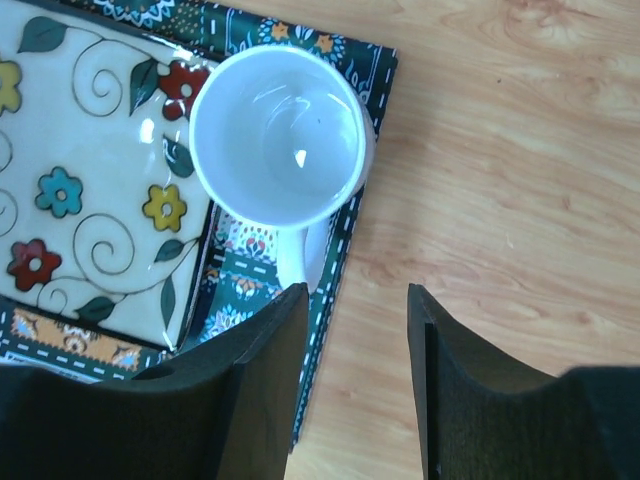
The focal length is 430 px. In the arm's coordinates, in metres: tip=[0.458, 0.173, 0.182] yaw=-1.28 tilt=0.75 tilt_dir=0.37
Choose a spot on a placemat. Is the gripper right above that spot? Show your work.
Placemat: at (87, 355)
Spot straight below the gripper: (383, 238)
Error right in the picture ≈ -0.233 m
Error up in the picture ≈ -0.095 m
Picture right, in the arm's axes = (cos(yaw), sin(yaw)) = (cos(-1.28), sin(-1.28)) = (0.287, -0.958)
Picture up, in the arm's axes = (-sin(yaw), cos(yaw)) = (0.958, 0.287)
Move = error right × picture right + error up × picture up = -0.233 × (0.287, -0.958) + (-0.095) × (0.958, 0.287) = (-0.158, 0.196) m
Target = tip + move = (0.458, 0.173) + (-0.158, 0.196) = (0.300, 0.369) m
Distance to move = √((-0.158)² + 0.196²) = 0.252 m
Lined up (within 0.02 m)? 0.252 ≥ 0.02, so no
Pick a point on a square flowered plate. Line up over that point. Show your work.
Square flowered plate: at (82, 205)
Spot straight below the gripper: (383, 238)
Error right in the picture ≈ -0.214 m
Error up in the picture ≈ 0.023 m
Picture right, in the arm's axes = (cos(yaw), sin(yaw)) = (cos(-1.28), sin(-1.28)) = (0.287, -0.958)
Picture up, in the arm's axes = (-sin(yaw), cos(yaw)) = (0.958, 0.287)
Move = error right × picture right + error up × picture up = -0.214 × (0.287, -0.958) + 0.023 × (0.958, 0.287) = (-0.039, 0.212) m
Target = tip + move = (0.458, 0.173) + (-0.039, 0.212) = (0.419, 0.385) m
Distance to move = √((-0.039)² + 0.212²) = 0.216 m
Lined up to begin with (within 0.02 m)? 0.216 ≥ 0.02, so no
